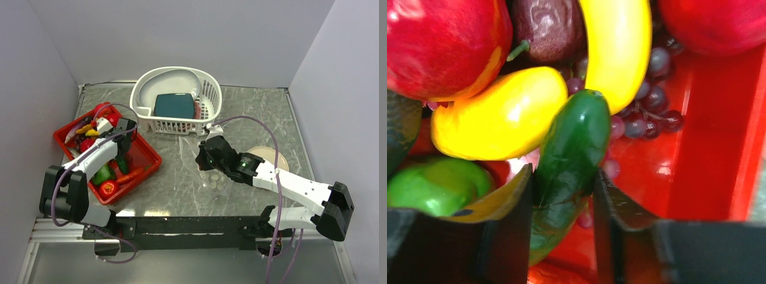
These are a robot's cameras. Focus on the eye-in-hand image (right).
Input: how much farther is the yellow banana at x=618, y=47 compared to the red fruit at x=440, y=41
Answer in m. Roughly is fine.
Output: Approximately 0.03 meters.
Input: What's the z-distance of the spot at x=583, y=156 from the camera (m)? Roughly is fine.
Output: Approximately 0.12 meters.
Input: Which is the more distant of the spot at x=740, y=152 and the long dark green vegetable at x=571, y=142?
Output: The spot at x=740, y=152 is the farther one.
